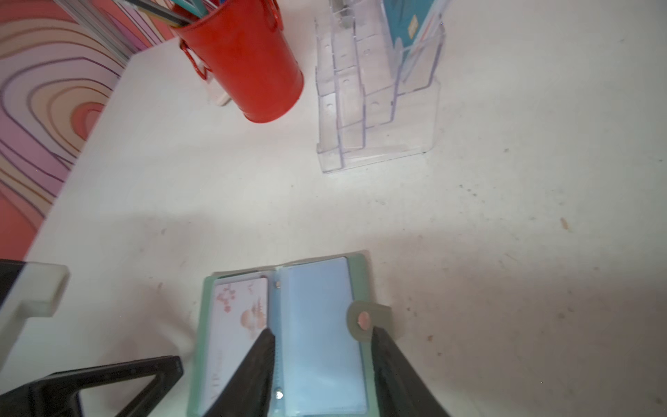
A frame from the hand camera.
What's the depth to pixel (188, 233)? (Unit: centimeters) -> 26.9 cm.
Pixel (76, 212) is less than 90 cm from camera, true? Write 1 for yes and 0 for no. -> 1
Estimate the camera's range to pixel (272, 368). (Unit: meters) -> 0.087 m.
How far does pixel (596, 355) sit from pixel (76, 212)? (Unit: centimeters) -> 60.1 cm.
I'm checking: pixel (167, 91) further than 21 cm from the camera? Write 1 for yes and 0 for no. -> 1
